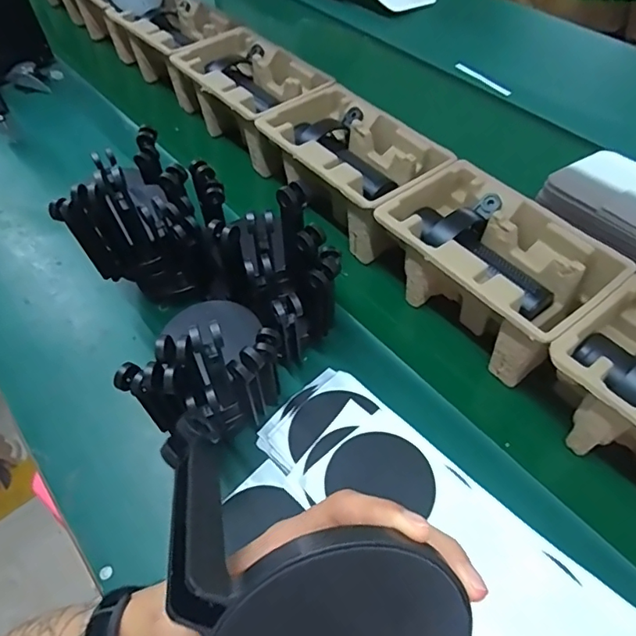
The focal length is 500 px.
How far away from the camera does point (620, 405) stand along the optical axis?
395mm

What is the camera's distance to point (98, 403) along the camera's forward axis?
52.4 centimetres

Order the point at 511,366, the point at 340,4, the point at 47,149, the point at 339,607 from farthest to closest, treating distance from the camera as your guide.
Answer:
the point at 340,4 → the point at 47,149 → the point at 511,366 → the point at 339,607

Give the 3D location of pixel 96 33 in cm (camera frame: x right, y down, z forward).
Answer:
(-44.5, -57.2, 101.3)

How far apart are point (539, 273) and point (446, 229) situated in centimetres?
10.5

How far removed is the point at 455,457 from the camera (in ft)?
1.61

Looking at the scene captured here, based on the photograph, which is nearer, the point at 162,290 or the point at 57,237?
the point at 162,290

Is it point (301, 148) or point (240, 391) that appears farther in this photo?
point (301, 148)

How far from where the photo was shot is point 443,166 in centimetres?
58.4

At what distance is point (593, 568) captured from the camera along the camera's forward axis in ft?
1.39

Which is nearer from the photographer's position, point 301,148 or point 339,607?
point 339,607

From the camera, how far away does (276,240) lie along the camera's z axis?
1.672 ft

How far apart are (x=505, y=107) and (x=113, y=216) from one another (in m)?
0.74

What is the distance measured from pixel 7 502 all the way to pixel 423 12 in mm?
1470

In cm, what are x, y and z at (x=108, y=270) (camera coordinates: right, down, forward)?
(-22.5, -5.1, 54.1)

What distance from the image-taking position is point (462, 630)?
193 millimetres

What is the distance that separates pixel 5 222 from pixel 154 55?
0.38 meters

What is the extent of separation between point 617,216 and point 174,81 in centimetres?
68.5

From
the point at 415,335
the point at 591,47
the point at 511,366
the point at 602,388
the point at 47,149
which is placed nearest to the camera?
the point at 602,388

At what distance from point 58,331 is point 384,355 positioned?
373 millimetres

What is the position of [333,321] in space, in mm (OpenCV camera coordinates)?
(17, 4, 560)

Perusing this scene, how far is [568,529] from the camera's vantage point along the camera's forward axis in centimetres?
43.8

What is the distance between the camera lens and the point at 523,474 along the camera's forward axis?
1.521 feet
